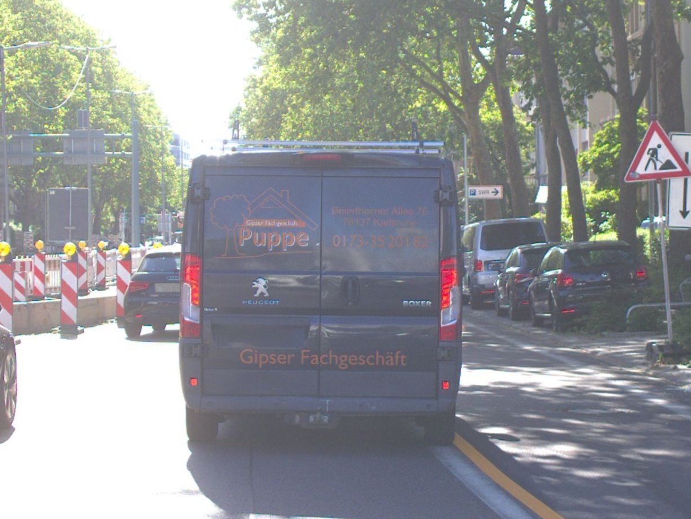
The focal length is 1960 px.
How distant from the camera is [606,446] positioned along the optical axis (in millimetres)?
15150

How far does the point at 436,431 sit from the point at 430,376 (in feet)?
2.79

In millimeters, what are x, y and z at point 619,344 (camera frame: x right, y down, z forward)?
(3888, 1206, 27929)

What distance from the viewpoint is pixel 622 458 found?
14.2 metres

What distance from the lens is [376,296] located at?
13.4 metres

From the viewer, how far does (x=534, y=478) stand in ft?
42.6

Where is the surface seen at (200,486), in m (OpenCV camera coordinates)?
(-0.90, 1.41, 12.25)

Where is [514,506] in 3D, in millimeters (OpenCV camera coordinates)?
(1003, 1448, 11624)

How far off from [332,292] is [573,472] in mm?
2051

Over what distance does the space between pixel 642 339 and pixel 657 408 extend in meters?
10.7

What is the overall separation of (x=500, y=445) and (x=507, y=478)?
2.03 m

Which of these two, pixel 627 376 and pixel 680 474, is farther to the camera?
pixel 627 376

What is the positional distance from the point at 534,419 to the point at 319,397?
4.29 meters

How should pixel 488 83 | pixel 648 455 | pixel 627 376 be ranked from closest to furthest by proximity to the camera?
pixel 648 455 → pixel 627 376 → pixel 488 83

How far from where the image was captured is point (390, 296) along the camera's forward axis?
13.4 metres

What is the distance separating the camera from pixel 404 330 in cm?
1349

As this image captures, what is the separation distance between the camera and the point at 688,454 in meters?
14.7

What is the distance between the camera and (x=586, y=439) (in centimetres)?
1561

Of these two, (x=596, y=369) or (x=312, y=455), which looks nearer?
(x=312, y=455)

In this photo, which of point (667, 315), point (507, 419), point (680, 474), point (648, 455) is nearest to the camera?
point (680, 474)

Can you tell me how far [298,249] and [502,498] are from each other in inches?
98.1

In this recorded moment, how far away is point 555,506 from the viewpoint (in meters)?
11.5

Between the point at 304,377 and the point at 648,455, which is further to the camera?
the point at 648,455
